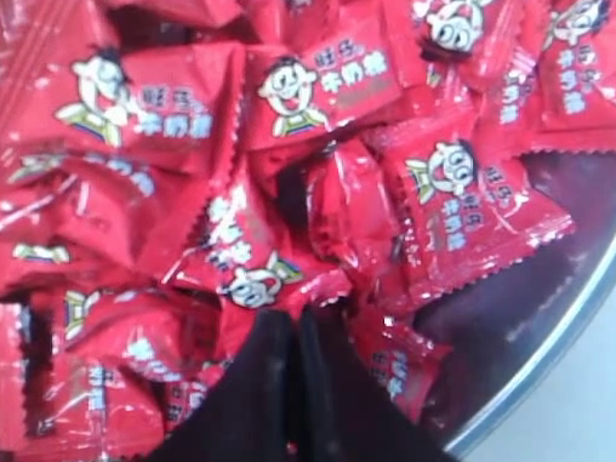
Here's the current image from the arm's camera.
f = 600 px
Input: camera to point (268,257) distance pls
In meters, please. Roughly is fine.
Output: 0.12 m from the camera.
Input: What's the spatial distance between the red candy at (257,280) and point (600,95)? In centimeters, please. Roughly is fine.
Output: They're about 9 cm apart.
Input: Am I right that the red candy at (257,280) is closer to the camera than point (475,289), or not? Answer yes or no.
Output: yes
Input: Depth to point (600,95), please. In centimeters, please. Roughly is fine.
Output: Somewhere near 13 cm.
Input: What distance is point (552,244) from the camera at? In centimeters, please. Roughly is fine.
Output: It's roughly 16 cm from the lens.
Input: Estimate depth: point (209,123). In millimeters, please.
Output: Around 109 mm.
